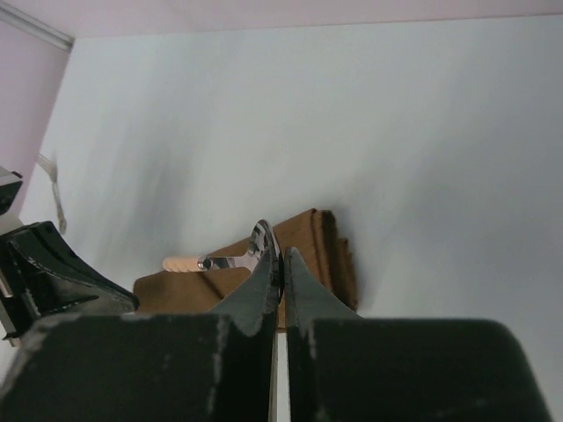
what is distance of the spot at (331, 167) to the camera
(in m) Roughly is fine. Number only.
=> 0.31
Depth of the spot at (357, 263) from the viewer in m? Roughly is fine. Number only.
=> 0.27
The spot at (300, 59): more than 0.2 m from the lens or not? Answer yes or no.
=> Yes.
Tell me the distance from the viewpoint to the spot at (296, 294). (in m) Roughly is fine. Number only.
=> 0.09
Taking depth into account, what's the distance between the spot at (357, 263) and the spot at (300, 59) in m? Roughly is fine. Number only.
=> 0.21
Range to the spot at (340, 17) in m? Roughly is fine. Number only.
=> 0.31
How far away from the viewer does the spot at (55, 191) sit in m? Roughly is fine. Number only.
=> 0.65
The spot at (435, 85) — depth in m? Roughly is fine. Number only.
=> 0.27
